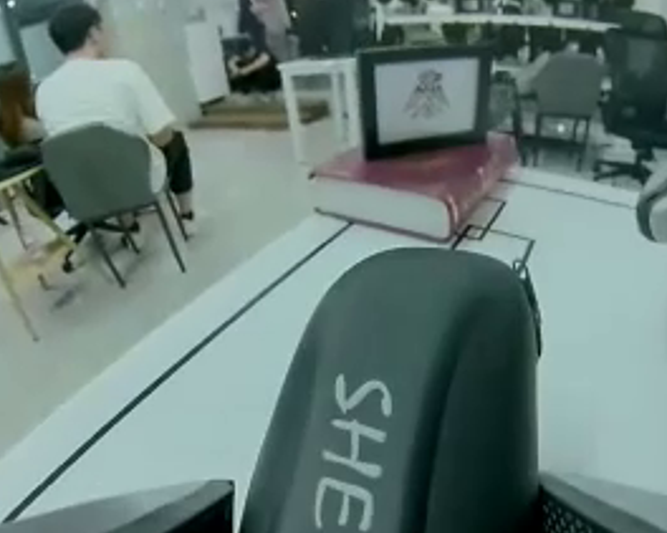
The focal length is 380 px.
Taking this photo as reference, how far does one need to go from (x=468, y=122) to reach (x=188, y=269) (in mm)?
1866

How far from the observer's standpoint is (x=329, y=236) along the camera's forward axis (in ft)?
1.232

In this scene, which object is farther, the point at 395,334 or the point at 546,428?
the point at 546,428

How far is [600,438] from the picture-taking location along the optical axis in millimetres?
165

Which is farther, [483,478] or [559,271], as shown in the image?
[559,271]

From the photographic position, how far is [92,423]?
224mm

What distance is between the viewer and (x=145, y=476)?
7.48 inches

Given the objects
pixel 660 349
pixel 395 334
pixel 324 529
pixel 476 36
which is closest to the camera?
pixel 324 529

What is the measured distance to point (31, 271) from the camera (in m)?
1.713

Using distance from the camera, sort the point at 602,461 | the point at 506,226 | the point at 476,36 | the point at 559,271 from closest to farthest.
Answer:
the point at 602,461 < the point at 559,271 < the point at 506,226 < the point at 476,36

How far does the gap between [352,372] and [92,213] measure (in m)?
1.838

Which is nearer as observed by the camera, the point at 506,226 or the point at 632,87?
the point at 506,226

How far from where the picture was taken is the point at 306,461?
7.8 cm

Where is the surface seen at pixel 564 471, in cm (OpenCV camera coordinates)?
(11.4, 10.4, 15.5)

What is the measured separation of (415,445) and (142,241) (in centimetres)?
261.5

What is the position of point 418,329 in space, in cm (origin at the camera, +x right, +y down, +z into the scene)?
(2.1, 1.6, 9.1)

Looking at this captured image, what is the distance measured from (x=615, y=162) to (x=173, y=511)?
294.0 centimetres

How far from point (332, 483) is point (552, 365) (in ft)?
0.643

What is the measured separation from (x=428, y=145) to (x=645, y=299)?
27.6 cm

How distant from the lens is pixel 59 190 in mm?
1445

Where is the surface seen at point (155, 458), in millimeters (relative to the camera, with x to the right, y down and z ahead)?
(-106, 109, 199)

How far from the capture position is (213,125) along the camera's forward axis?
470.2cm

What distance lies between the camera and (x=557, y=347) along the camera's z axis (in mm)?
222
